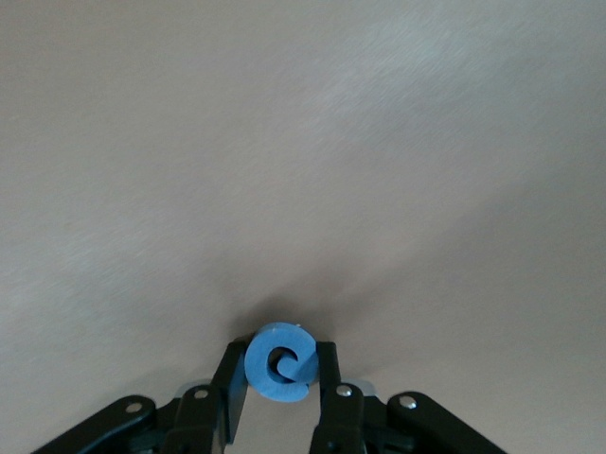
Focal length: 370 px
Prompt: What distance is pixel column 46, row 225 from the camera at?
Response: 155 mm.

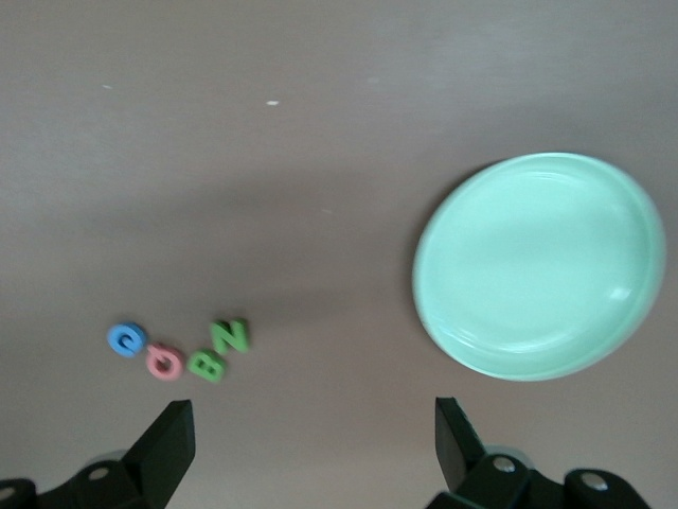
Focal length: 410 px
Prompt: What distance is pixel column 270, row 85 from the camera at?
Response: 324 mm.

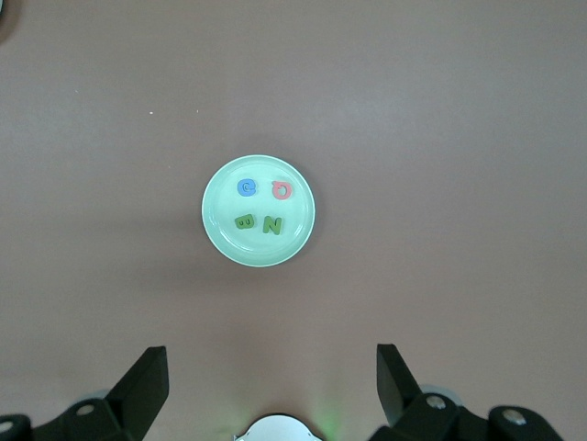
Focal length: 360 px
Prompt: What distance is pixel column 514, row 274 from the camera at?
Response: 658 mm.

